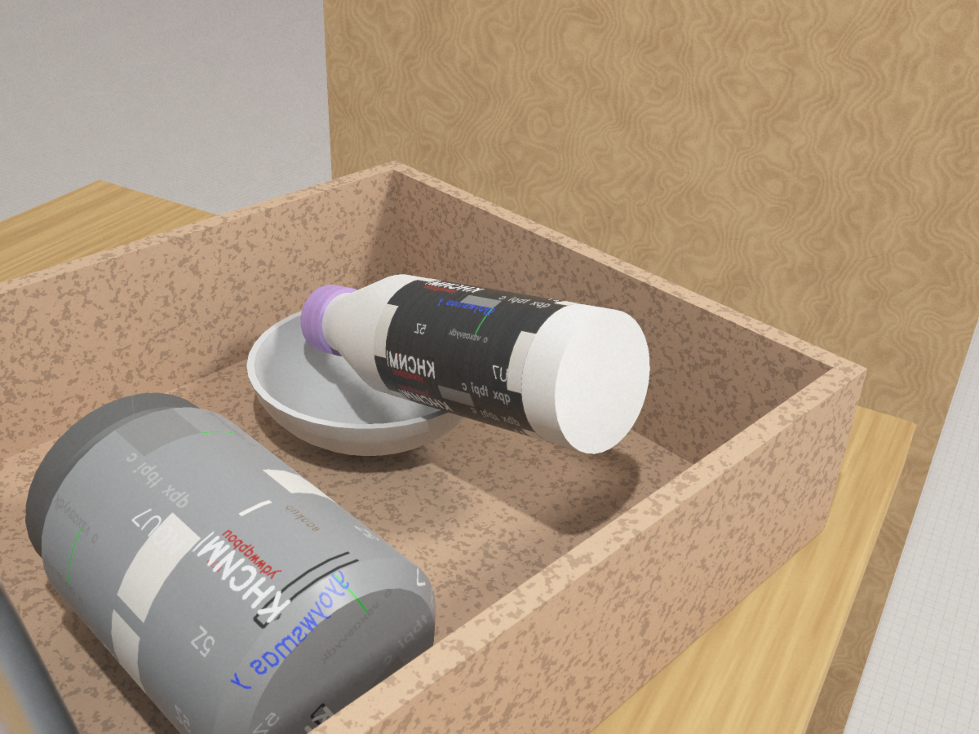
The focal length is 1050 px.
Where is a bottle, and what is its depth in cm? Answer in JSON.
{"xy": [490, 355], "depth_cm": 35.8}
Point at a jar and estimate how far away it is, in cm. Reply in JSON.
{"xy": [220, 570], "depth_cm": 27.7}
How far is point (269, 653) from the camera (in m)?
0.262
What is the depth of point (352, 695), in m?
0.291
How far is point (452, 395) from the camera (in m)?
0.377
